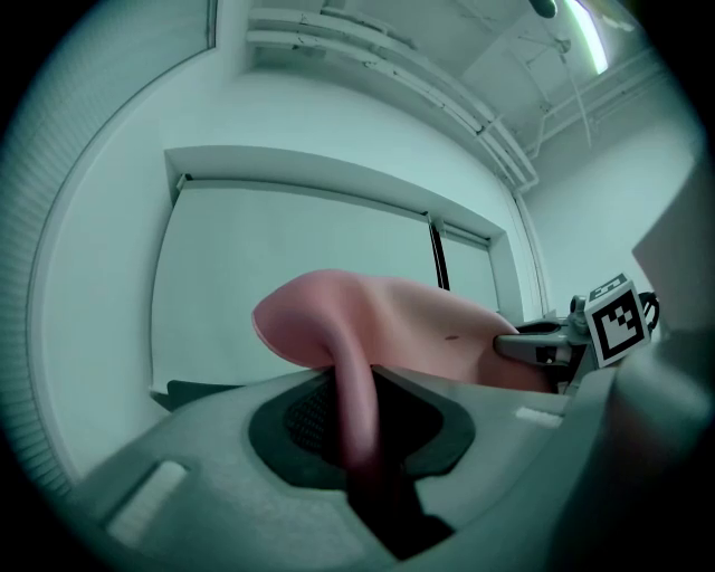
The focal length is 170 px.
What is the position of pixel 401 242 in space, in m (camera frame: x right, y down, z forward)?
(0.222, -0.202, 0.826)

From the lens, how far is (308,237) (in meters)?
0.65

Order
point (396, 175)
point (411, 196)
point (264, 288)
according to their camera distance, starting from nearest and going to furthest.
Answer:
1. point (264, 288)
2. point (396, 175)
3. point (411, 196)

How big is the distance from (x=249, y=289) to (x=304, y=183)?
52.3 centimetres

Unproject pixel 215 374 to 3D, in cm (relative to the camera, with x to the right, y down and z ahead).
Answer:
(-48.4, 31.4, 42.8)

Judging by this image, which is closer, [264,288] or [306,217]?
[264,288]

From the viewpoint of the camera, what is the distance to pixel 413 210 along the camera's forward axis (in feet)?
3.05

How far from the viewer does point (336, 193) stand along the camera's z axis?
0.74m

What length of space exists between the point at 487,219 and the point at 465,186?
0.980ft

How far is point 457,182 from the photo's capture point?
976mm

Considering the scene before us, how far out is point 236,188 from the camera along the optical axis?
56.7cm

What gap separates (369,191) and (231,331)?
0.84 meters

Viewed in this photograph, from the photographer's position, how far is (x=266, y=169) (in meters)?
0.58

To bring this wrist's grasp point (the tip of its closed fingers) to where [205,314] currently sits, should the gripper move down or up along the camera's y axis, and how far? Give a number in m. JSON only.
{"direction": "down", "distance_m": 0.056}

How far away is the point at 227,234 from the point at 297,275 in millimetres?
319

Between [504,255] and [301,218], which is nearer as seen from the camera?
[301,218]

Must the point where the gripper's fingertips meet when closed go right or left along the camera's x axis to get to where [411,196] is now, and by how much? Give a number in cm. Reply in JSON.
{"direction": "right", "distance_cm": 28.0}

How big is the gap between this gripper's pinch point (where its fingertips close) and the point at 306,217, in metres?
0.68

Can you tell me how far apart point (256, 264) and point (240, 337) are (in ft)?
0.87

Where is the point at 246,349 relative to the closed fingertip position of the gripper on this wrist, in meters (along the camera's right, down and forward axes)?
(-0.386, 0.173, 0.381)

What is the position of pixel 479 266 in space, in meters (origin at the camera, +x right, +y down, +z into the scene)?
(0.987, -0.132, 1.188)

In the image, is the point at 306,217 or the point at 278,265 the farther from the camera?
the point at 306,217

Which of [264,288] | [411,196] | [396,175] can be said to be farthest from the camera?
[411,196]

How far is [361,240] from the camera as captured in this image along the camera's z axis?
737 millimetres

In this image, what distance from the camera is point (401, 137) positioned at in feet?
2.80

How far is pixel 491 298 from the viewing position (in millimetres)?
1171

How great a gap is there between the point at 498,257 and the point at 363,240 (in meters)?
1.30
